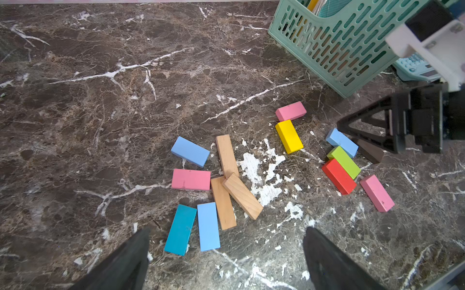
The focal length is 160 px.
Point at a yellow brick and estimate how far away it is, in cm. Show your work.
Location: (291, 141)
Edge pixels: (282, 121), (296, 151)
Apparent size = sqrt((296 - 282)**2 + (151 - 121)**2) = 33 px
Actual size ~ 6.1 cm
Distance = focal length * actual size / apparent size = 160 * 6.1 / 33 = 29.6 cm
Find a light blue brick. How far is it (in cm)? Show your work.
Location: (184, 149)
Edge pixels: (174, 144), (206, 160)
Apparent size = sqrt((206 - 174)**2 + (160 - 144)**2) = 36 px
Actual size ~ 6.0 cm
Distance = focal length * actual size / apparent size = 160 * 6.0 / 36 = 26.7 cm
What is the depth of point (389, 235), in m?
0.30
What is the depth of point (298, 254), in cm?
26.4
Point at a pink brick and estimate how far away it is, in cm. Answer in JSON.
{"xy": [383, 202], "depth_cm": 30.8}
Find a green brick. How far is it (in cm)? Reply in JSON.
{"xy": [338, 154], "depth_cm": 32.3}
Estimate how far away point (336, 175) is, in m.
0.31
